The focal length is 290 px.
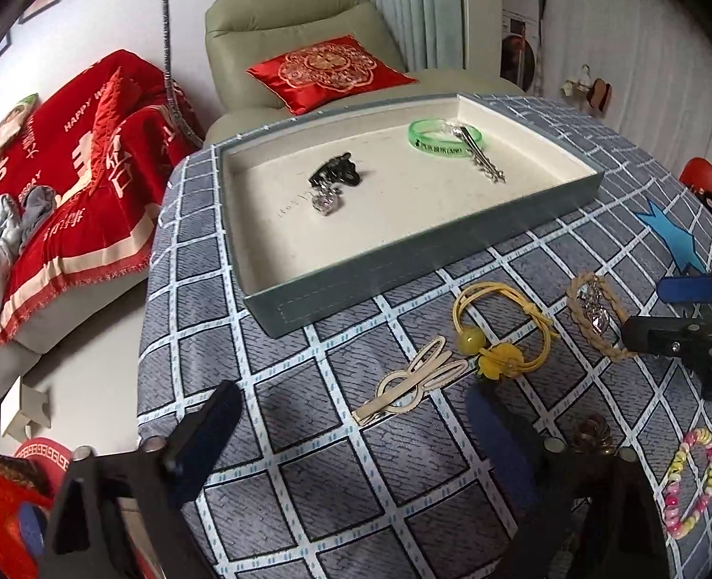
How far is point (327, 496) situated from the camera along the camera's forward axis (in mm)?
97

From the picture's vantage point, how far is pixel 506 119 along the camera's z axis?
0.250m

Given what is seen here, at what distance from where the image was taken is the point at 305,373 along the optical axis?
0.432 feet

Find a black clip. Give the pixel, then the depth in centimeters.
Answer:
[334, 174], 21.2 centimeters

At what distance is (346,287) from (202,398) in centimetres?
9.1

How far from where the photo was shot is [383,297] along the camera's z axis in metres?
0.153

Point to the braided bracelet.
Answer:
[596,314]

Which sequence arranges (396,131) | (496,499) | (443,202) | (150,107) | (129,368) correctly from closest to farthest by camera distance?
1. (496,499)
2. (443,202)
3. (396,131)
4. (150,107)
5. (129,368)

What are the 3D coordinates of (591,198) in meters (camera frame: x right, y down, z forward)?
(0.207, -0.083, 0.188)

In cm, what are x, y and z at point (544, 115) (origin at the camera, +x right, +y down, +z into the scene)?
(31.2, -29.4, 35.1)

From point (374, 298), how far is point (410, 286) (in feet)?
0.068

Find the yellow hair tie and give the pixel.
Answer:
[505, 331]

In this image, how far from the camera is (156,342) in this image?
0.144m

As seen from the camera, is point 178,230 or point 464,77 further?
point 464,77

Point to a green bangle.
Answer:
(448, 138)

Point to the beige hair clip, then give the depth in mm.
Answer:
(410, 388), 120 mm

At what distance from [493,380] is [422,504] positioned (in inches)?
2.44

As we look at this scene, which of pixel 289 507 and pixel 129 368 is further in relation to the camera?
pixel 129 368

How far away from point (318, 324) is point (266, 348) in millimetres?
30

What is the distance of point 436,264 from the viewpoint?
156 mm

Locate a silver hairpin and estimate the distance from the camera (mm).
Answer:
[482, 160], 214 mm

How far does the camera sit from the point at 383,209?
0.637 feet

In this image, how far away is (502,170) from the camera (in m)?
0.222
